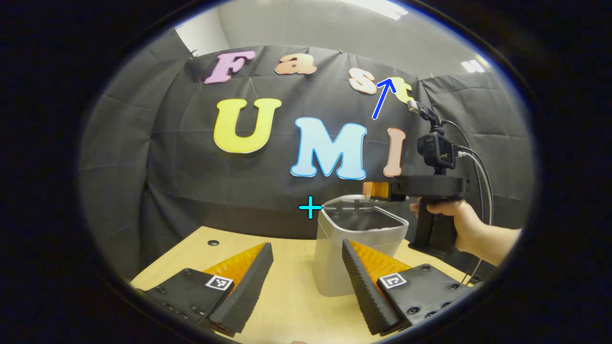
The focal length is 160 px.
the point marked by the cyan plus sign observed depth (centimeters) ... 76.6
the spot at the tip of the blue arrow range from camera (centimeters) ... 78.6
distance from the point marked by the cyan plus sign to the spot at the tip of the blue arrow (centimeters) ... 114.9
